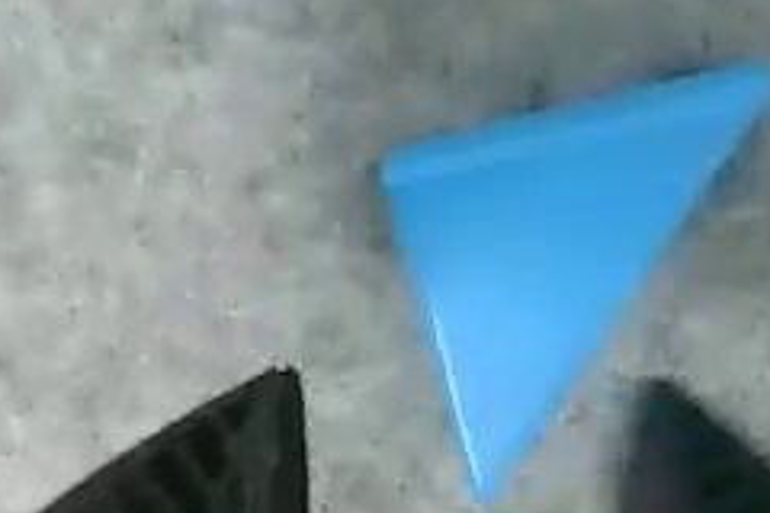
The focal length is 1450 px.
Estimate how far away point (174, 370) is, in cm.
14.0
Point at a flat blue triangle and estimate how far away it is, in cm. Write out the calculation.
Location: (556, 229)
Opposite edges: (428, 142), (634, 288)
Size in the image = sqrt((634 - 428)^2 + (288 - 142)^2) = 252 px
Actual size ≈ 2.1 cm
Depth = focal length * actual size / size in the image = 1450 * 2.1 / 252 = 12.1 cm
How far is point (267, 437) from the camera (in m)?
0.117
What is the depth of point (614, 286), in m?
0.122
